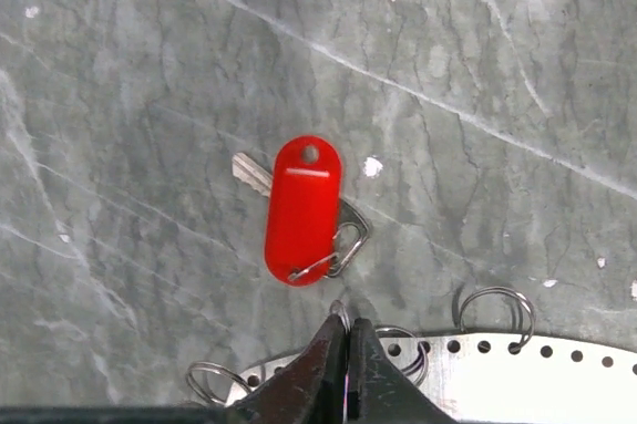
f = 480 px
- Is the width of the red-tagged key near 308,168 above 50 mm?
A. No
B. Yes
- A. No
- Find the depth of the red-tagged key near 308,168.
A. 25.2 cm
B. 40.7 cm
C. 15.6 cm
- C. 15.6 cm
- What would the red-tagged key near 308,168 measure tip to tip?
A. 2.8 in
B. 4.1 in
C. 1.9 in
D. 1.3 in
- C. 1.9 in
